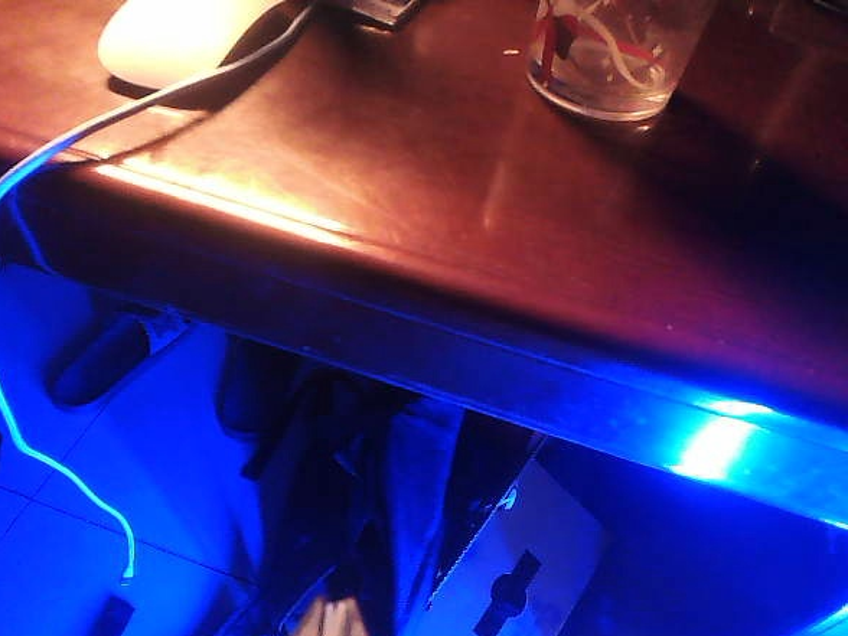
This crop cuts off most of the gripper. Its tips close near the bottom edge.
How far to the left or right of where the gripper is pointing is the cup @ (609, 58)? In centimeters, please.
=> Right: 10.1 cm
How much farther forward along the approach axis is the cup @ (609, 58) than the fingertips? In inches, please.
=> 10.1 in
